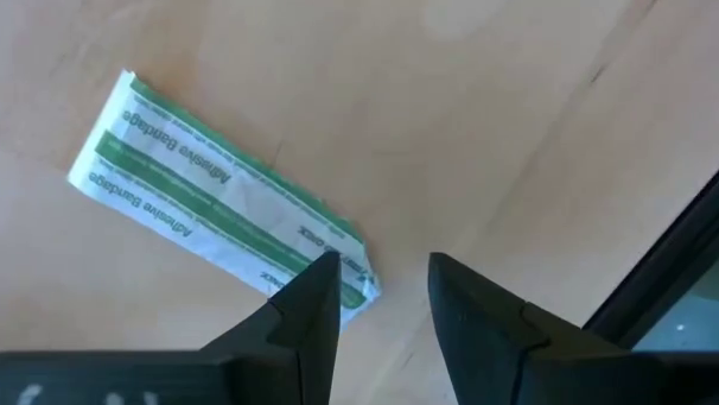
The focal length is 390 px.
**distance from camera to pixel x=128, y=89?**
Pixel x=128, y=89 sits about 9.6 centimeters away.

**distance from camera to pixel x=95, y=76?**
Pixel x=95, y=76 sits about 9.4 centimeters away.

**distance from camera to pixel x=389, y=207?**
Pixel x=389, y=207 sits about 11.3 centimeters away.

